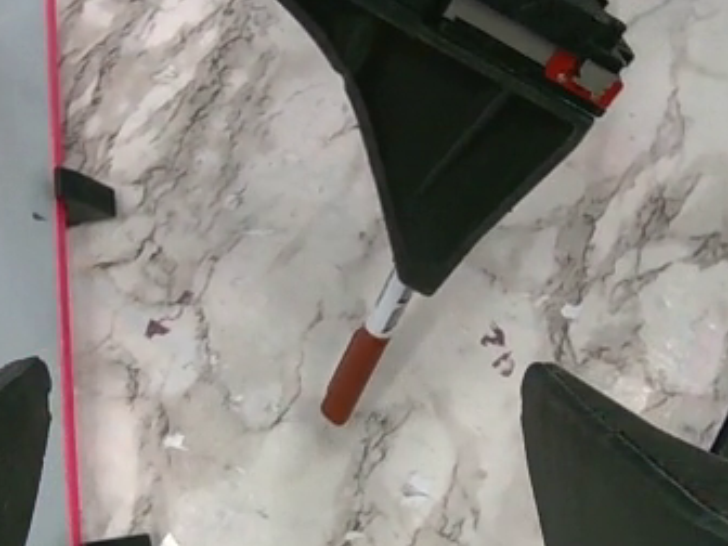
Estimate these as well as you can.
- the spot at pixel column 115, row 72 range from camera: 37 cm
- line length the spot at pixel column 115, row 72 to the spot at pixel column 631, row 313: 24 cm
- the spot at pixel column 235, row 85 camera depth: 37 cm
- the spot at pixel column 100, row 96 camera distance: 37 cm
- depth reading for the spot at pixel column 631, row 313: 35 cm
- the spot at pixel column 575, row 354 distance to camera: 34 cm
